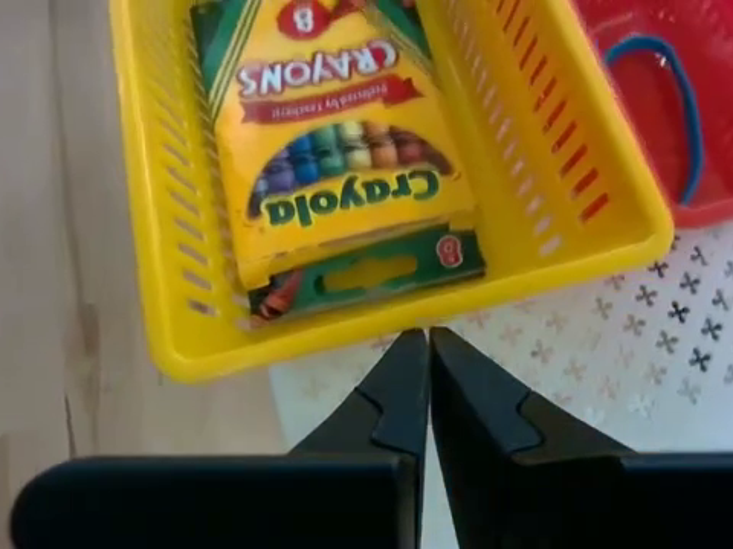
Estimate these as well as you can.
**Question:** Quick one: depth of the crayon box at (335, 145), in millimetres?
**Answer:** Approximately 147 millimeters

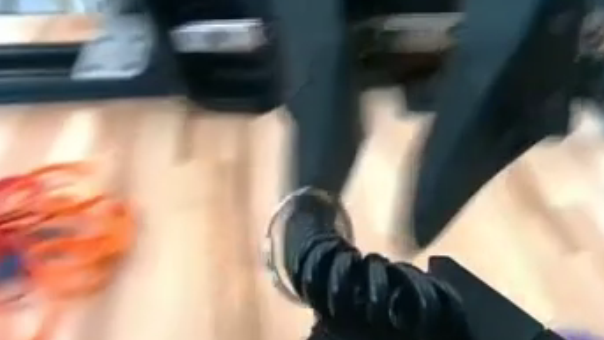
**Question:** Quick one: depth of the spot at (557, 157), in millimetres?
**Answer:** Approximately 436 millimeters

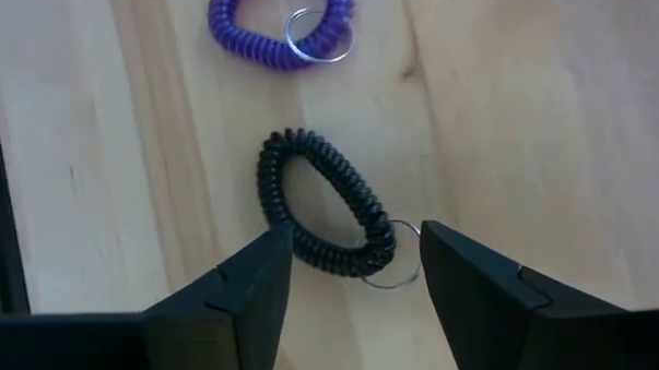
**Question:** Quick one: depth of the spot at (321, 286), in millimetres?
**Answer:** Approximately 130 millimeters

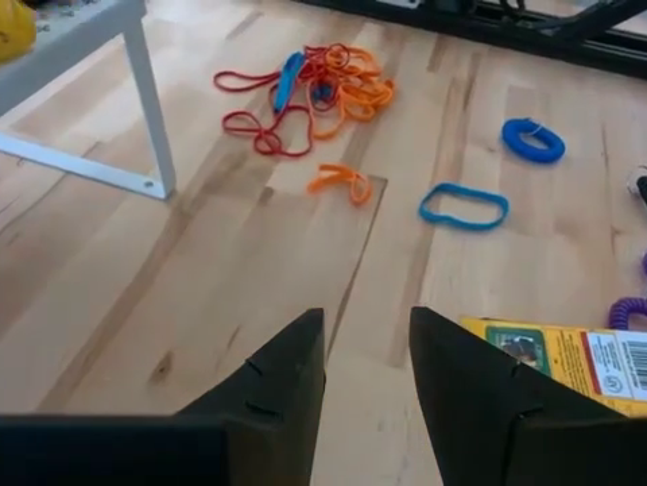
**Question:** Quick one: depth of the spot at (312, 212), in millimetres?
**Answer:** Approximately 320 millimeters

